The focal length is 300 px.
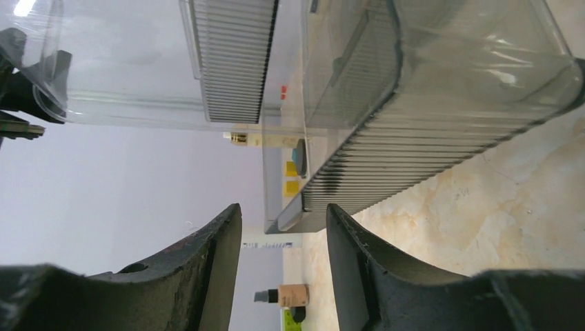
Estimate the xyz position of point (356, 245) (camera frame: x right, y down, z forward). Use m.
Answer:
(0.019, 0.024, 0.091)

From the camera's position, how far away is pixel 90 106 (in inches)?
10.53

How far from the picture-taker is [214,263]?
89mm

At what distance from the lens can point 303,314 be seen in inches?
21.16

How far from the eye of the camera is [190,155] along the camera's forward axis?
35.96 inches

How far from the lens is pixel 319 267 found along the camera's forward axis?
45.7 centimetres

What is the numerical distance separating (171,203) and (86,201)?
0.225 meters

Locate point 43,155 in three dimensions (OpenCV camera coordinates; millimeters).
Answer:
(-708, -34, 838)

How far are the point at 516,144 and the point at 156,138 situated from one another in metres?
0.937

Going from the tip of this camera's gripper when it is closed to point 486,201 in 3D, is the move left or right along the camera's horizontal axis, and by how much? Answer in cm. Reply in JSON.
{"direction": "right", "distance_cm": 10.5}

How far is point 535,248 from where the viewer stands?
0.128 meters

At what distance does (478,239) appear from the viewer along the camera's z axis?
0.159 meters

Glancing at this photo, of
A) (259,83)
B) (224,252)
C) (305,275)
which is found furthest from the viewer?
(305,275)

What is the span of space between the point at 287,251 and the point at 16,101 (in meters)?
0.589

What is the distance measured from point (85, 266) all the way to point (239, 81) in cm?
79.9

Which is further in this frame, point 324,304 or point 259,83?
point 324,304

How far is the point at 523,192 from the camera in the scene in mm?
135

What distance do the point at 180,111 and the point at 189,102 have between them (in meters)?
0.017

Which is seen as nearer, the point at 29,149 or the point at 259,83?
the point at 259,83

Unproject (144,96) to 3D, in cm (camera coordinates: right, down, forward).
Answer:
(-13.0, -6.2, 26.0)

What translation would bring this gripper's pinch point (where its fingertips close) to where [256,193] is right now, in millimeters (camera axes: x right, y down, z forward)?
(-107, 59, 762)

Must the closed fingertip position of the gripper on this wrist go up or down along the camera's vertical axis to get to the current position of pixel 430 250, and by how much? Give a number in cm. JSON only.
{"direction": "down", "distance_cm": 3.5}

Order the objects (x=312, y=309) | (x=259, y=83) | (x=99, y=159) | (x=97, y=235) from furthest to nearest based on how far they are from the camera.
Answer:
(x=99, y=159) → (x=97, y=235) → (x=312, y=309) → (x=259, y=83)

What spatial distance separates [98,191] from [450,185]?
3.013ft

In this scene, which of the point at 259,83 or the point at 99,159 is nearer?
the point at 259,83

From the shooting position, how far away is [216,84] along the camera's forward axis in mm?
241

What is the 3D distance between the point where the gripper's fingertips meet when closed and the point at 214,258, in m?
0.064
